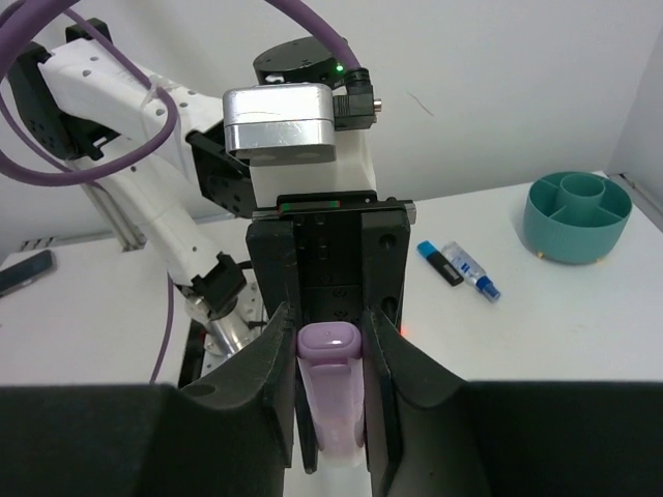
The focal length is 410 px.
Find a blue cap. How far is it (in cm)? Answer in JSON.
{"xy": [484, 285], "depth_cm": 63.9}
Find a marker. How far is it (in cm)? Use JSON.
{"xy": [431, 254], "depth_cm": 71.1}
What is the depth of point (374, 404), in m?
0.10
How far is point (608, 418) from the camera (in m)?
0.03
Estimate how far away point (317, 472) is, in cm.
49.9
